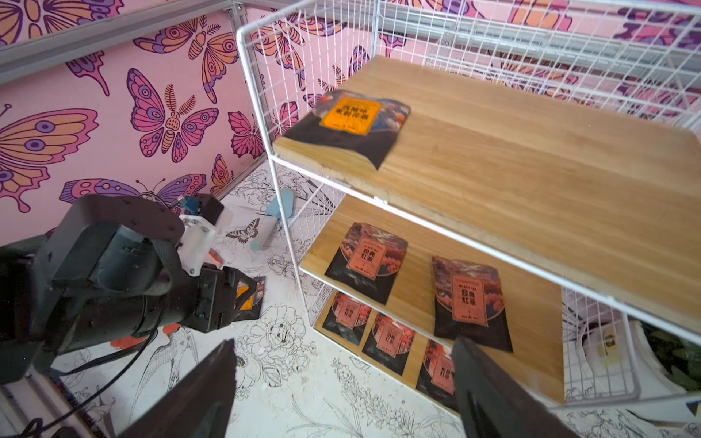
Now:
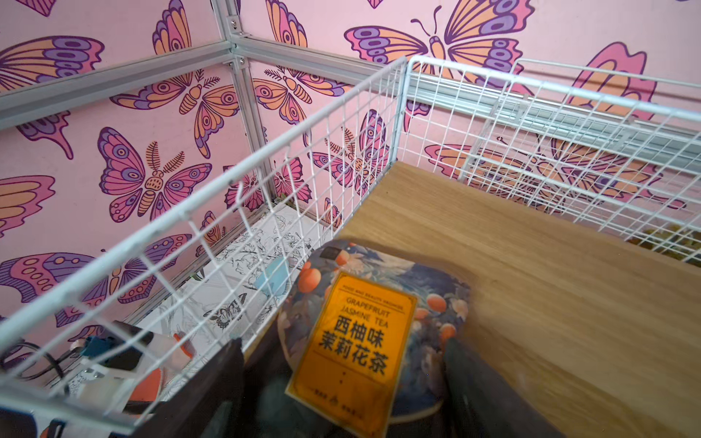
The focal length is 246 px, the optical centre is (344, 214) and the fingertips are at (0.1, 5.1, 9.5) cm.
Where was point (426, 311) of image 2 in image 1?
[387, 107]
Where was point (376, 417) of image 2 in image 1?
[363, 129]
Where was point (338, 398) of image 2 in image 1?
[346, 125]
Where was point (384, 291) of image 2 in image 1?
[367, 101]
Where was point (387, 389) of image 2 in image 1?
[368, 123]
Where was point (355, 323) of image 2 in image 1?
[353, 107]
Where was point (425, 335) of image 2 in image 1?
[387, 113]
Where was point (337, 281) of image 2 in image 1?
[342, 98]
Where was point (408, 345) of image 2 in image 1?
[379, 113]
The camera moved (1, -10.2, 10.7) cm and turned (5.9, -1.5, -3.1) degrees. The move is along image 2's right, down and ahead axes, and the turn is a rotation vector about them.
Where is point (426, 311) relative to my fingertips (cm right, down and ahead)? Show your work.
Match in image 1: (387, 107)
Lens distortion: small, but non-square pixels can throw off triangulation
Depth by eye: about 10.7 cm
Right of the camera: about 3.6 cm
Down from the camera: about 3.9 cm
Offset = (right, down, depth) - fingertips = (3.6, 3.9, 10.7) - (0.1, 5.1, 9.5) = (3.5, -1.2, 1.2) cm
Is that point where the fingertips would close? no
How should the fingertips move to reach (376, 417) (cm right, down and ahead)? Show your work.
Match in image 1: (363, 129)
Lens distortion: small, but non-square pixels can throw off triangulation
Depth by eye: about 8.0 cm
Right of the camera: about 1.1 cm
Down from the camera: about 6.2 cm
Offset = (right, down, depth) - fingertips = (1.1, 6.2, 8.0) - (0.1, 5.1, 9.5) = (1.0, 1.1, -1.5) cm
Is that point where the fingertips would close? yes
